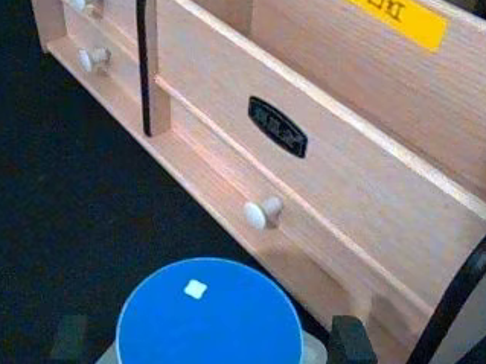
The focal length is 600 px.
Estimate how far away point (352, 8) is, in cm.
24.0
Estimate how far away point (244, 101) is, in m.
0.229
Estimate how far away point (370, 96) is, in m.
0.252
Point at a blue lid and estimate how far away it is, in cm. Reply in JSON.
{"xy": [207, 346], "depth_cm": 16.7}
